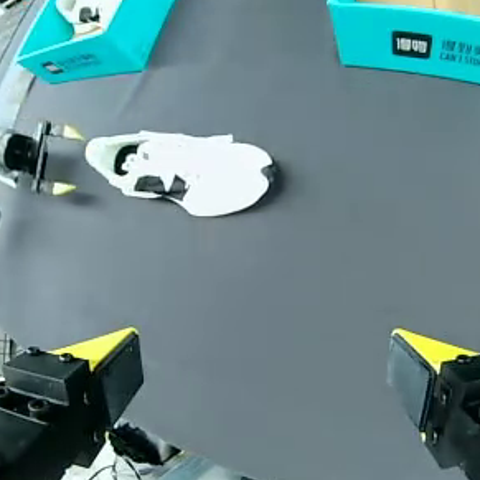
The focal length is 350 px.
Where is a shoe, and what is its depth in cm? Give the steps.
Location: (183, 172)
Edge pixels: (176, 204), (180, 135)
Apparent span = √((180 − 176)² + (204 − 135)²) = 69 px
Actual span ≈ 10.1 cm
Distance = focal length × actual span / apparent span = 350 × 10.1 / 69 = 51.2 cm
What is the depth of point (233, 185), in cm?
46.7
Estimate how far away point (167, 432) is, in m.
0.468
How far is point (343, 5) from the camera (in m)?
0.377
